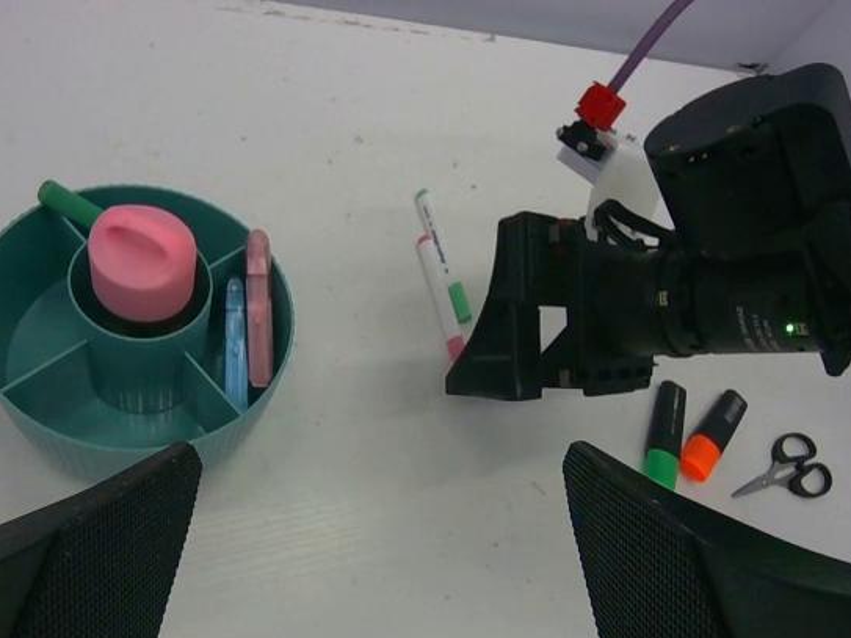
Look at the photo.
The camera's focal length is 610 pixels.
Given the blue clip near (235, 342) and the teal organiser, return the one closer to the camera. The teal organiser
Which is nearer to the camera, would you say: the pink clip near (259, 306) or the green highlighter near (663, 436)? The pink clip
Check whether the pink stubby tube measures more than 0.06 metres from side to side. Yes or no? No
Which sits further from the lens, the pink stubby tube or the orange highlighter near (712, 436)? The orange highlighter
